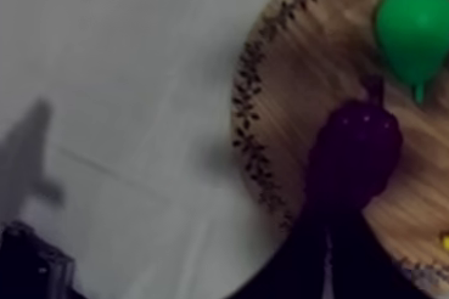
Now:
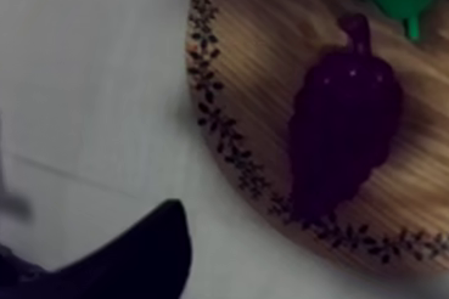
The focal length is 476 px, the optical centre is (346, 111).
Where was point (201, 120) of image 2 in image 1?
[236, 142]
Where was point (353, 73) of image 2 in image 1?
[366, 118]
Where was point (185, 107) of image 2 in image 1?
[224, 131]
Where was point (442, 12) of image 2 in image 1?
[443, 83]
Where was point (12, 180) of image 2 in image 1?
[51, 167]
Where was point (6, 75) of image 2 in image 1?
[66, 76]
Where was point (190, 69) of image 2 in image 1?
[234, 99]
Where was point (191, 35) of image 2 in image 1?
[240, 72]
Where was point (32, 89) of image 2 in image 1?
[88, 92]
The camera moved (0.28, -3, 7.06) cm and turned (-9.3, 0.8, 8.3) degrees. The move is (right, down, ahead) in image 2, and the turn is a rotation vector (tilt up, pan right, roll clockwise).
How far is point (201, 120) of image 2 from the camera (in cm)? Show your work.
In image 1: (236, 142)
Lens distortion: too large to triangulate
Depth by eye ≈ 31.4 cm
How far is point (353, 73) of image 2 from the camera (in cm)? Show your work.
In image 1: (366, 118)
Lens distortion: small
Without the rotation = (366, 118) rotated by (9.3, -0.8, -8.3) degrees = (355, 38)
Parallax in y = 38 − 73 = -35 px
Pixels from centre = 38 − 111 = -73 px
Depth = (focal length × move down − pixels from centre × move ahead) / parallax = (476 × (-3) − (-73) × 7.06) / (-35) = (-1428 − (-515.38)) / (-35) = -912.62 / (-35) = 26.1 cm
